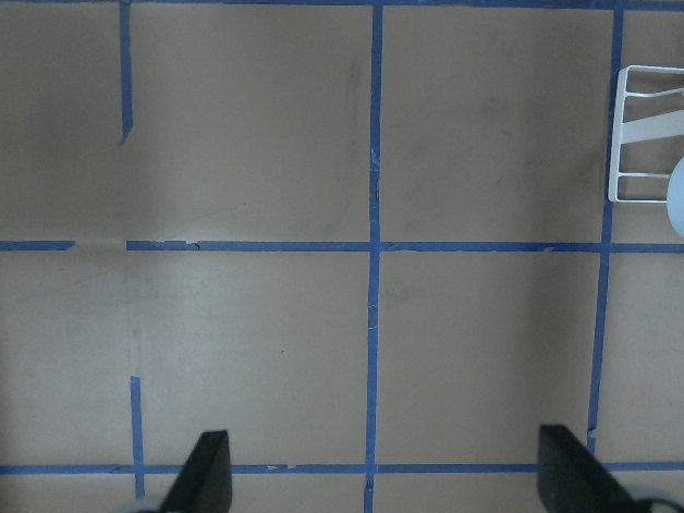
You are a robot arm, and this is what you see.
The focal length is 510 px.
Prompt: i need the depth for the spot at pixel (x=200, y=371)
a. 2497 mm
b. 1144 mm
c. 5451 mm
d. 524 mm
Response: d. 524 mm

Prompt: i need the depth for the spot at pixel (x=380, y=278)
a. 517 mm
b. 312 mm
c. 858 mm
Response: a. 517 mm

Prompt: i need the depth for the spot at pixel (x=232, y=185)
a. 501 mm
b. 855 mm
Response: a. 501 mm

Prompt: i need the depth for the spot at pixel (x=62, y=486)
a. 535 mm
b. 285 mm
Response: a. 535 mm

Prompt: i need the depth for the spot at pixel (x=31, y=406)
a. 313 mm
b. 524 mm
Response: b. 524 mm

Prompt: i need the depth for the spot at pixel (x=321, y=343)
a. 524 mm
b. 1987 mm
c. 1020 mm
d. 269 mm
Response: a. 524 mm

